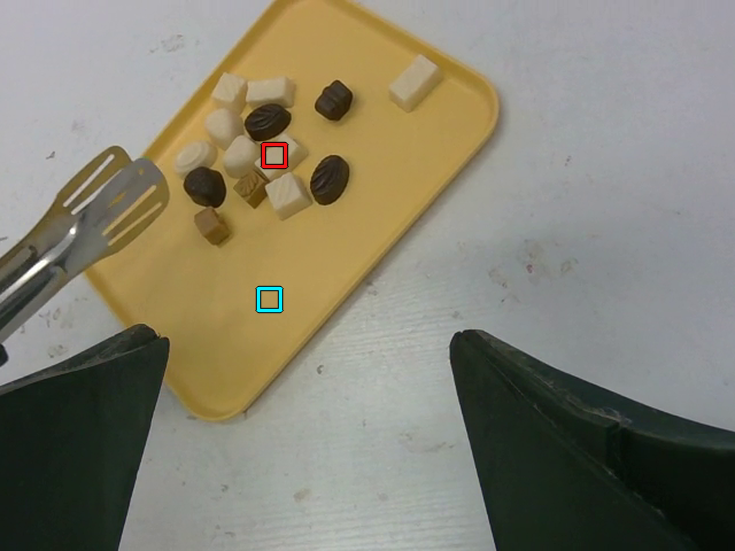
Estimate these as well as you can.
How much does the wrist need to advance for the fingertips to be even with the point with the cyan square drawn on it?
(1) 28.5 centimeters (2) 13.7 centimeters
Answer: (2)
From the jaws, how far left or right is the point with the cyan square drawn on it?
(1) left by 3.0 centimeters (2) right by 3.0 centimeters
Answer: (1)
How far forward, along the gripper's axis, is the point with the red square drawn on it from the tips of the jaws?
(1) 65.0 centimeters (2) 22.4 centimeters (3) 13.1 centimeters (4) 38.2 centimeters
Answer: (2)
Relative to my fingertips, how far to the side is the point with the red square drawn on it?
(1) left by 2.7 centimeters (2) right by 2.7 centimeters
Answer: (1)
